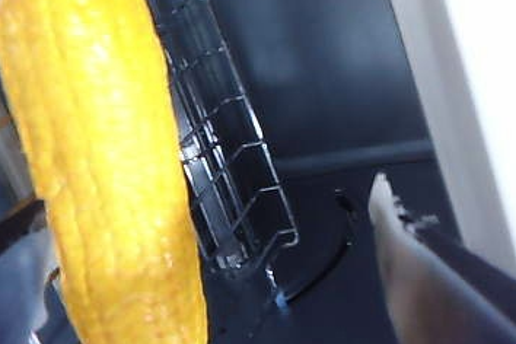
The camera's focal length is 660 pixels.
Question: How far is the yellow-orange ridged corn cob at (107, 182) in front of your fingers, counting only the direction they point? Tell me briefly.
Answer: Estimated 0.033 metres.

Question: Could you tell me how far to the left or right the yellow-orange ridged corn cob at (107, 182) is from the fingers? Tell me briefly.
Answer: Should be 0.028 metres left.

